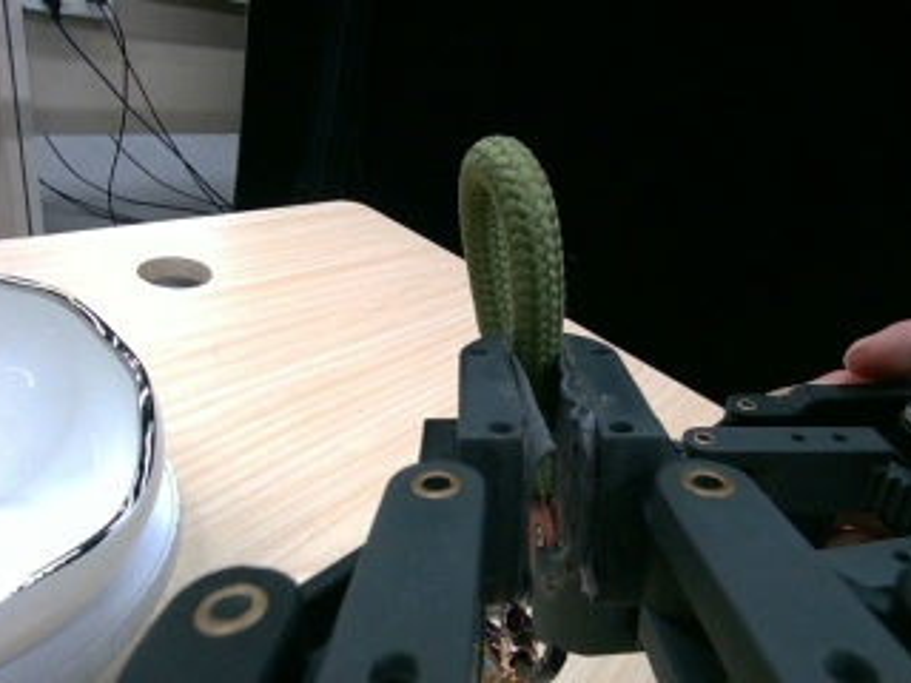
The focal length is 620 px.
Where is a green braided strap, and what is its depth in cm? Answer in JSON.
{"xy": [508, 200], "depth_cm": 9.3}
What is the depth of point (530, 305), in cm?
9.7
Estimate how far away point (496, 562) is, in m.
0.080
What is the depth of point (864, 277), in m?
0.839
